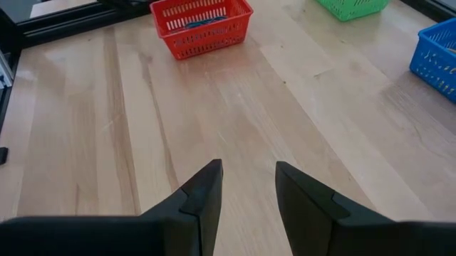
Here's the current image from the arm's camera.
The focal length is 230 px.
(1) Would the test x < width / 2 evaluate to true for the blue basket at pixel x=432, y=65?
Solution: no
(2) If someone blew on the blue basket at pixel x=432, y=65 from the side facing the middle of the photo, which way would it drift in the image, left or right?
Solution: right
